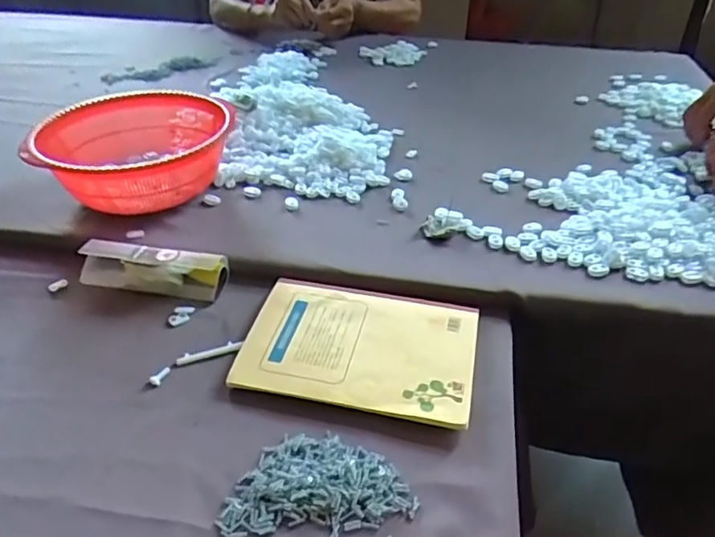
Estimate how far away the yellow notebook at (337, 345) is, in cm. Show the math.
Opposite edges: (246, 334), (473, 377)
Real size ≈ 21.3 cm
Size in the image = √((473 − 246)² + (377 − 334)²) = 231 px
Focal length ≈ 550 px
Distance from the camera = focal length × real size ÷ size in the image = 550 × 21.3 ÷ 231 = 50.7 cm
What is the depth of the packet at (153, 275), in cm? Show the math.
Opposite edges: (78, 252), (228, 271)
Real size ≈ 16.1 cm
Size in the image = √((228 − 78)² + (271 − 252)²) = 151 px
Distance from the camera = focal length × real size ÷ size in the image = 550 × 16.1 ÷ 151 = 58.6 cm
